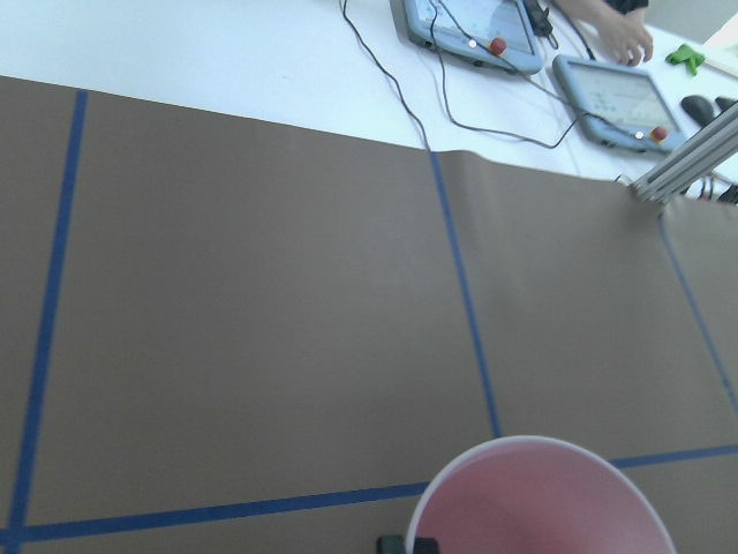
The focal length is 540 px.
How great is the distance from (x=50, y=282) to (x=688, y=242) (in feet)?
2.83

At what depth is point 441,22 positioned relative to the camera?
0.98 m

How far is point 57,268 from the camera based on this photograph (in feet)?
1.43

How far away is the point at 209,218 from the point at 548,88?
838 mm

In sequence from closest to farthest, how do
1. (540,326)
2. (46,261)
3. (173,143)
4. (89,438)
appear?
(89,438) → (46,261) → (173,143) → (540,326)

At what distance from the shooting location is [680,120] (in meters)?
1.26

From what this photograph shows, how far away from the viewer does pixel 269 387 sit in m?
0.46

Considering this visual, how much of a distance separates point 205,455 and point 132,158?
0.29 metres

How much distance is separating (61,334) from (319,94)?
53.7 cm

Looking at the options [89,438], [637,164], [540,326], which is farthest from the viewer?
[637,164]

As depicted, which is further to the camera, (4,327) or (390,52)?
(390,52)

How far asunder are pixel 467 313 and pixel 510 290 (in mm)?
77

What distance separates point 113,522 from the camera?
1.219 ft

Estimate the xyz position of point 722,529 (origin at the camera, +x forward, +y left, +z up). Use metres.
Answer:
(0.597, -0.396, -0.279)

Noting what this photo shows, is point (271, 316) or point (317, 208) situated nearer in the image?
point (271, 316)

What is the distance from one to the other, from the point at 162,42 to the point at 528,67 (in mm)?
674

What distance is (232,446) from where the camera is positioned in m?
0.43

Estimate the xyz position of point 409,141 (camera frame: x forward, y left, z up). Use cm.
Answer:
(84.7, -6.4, 21.9)

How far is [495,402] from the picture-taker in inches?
21.66

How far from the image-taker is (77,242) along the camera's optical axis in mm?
452

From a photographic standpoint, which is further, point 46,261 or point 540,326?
point 540,326

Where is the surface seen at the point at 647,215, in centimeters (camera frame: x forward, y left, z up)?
(82.7, -42.9, 10.0)

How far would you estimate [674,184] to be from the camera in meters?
0.80
